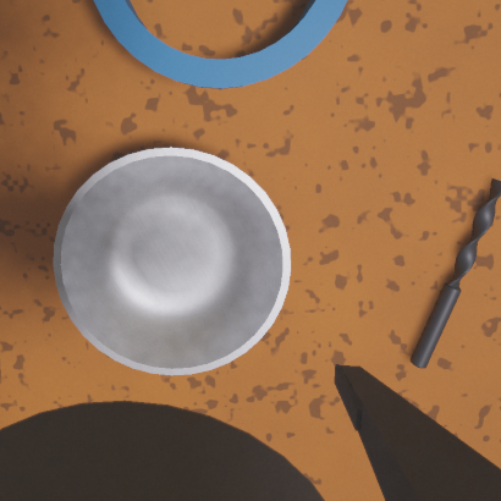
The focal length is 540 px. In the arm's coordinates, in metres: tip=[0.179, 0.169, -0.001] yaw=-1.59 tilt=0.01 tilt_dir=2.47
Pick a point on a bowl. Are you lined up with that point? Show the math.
Bowl: pixel (171, 262)
Where the gripper would land: (185, 259)
Gap right in the image ≈ -0.006 m
Gap up in the image ≈ -0.001 m
Image right, in the arm's axes = (cos(yaw), sin(yaw)) = (cos(-1.59), sin(-1.59)) = (-0.019, -1.000)
Image up, in the arm's axes = (-sin(yaw), cos(yaw)) = (1.000, -0.019)
Move = gap right × image right + gap up × image up = -0.006 × (-0.019, -1.000) + (-0.001) × (1.000, -0.019) = (-0.001, 0.006) m
Goal = tip + move = (0.179, 0.169) + (-0.001, 0.006) = (0.178, 0.175) m
Distance to move = √((-0.001)² + 0.006²) = 0.006 m
Lined up (within 0.02 m)? 0.006 < 0.02, so yes
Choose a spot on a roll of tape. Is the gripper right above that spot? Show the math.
Roll of tape: pixel (226, 72)
Where the gripper would land: (185, 259)
Gap right in the image ≈ 0.015 m
Gap up in the image ≈ 0.077 m
Image right, in the arm's axes = (cos(yaw), sin(yaw)) = (cos(-1.59), sin(-1.59)) = (-0.019, -1.000)
Image up, in the arm's axes = (-sin(yaw), cos(yaw)) = (1.000, -0.019)
Move = gap right × image right + gap up × image up = 0.015 × (-0.019, -1.000) + 0.077 × (1.000, -0.019) = (0.077, -0.016) m
Goal = tip + move = (0.179, 0.169) + (0.077, -0.016) = (0.256, 0.153) m
Distance to move = √(0.077² + (-0.016)²) = 0.079 m
Lined up (within 0.02 m)? 0.079 ≥ 0.02, so no
